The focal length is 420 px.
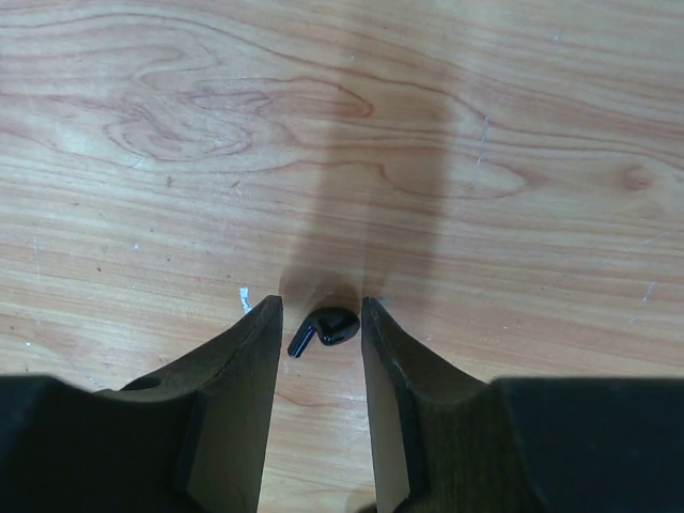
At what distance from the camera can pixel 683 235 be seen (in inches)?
5.12

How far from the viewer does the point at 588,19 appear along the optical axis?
103 millimetres

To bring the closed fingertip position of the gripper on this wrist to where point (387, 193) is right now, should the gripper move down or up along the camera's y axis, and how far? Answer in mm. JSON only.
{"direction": "up", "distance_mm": 38}

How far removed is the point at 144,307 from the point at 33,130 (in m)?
0.07

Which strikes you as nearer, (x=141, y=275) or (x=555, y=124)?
(x=555, y=124)

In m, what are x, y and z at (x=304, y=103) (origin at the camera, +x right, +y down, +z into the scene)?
(-0.010, -0.043, 0.120)

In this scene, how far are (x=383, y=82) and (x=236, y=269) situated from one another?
3.19 inches

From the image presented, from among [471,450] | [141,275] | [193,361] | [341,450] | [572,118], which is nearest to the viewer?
[471,450]

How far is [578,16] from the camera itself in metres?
0.10

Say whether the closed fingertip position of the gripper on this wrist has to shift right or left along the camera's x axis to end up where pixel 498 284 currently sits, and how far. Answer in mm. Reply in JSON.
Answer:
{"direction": "right", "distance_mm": 62}

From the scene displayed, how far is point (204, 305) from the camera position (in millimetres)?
161

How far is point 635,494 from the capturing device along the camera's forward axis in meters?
0.03

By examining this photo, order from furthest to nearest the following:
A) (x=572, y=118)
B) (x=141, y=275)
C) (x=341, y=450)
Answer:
(x=341, y=450)
(x=141, y=275)
(x=572, y=118)

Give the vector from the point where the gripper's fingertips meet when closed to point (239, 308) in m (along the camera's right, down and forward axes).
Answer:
(-0.032, 0.001, 0.011)

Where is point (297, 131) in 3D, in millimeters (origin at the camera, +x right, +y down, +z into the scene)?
(-12, -36, 124)

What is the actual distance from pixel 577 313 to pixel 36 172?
19.4cm

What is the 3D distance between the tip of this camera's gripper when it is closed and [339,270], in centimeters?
1.5

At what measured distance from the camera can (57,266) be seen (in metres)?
0.16

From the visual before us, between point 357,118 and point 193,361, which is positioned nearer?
point 193,361

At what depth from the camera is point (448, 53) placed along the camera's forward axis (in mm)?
110

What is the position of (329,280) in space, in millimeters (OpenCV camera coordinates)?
(-3, 10, 150)

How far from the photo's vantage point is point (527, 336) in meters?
0.15

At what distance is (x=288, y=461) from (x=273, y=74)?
0.588 feet

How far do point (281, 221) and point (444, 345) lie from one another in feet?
0.26

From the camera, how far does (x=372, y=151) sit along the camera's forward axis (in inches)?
4.92

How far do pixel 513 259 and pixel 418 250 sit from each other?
3.2cm

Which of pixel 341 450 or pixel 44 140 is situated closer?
pixel 44 140
